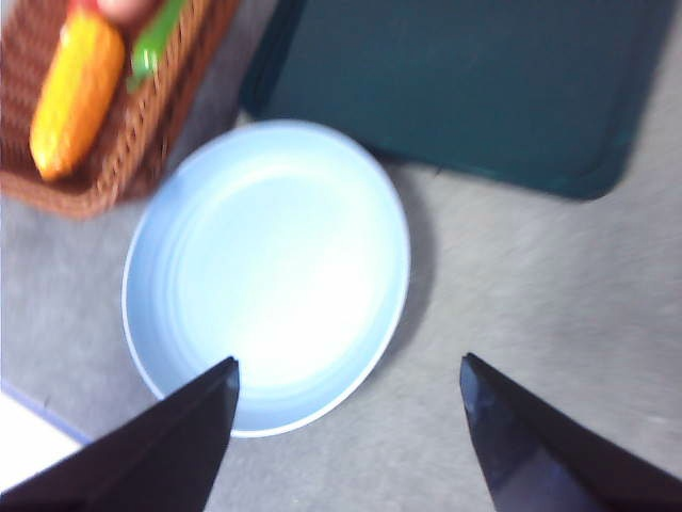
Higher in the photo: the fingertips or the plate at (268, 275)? the plate at (268, 275)
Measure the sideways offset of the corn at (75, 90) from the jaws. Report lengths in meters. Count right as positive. -0.214
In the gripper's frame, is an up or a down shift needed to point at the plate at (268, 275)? down
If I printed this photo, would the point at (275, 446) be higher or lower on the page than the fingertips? lower
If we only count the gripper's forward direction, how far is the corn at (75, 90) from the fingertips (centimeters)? 29.3
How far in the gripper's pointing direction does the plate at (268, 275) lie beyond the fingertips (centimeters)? 19.3
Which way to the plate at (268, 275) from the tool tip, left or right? left
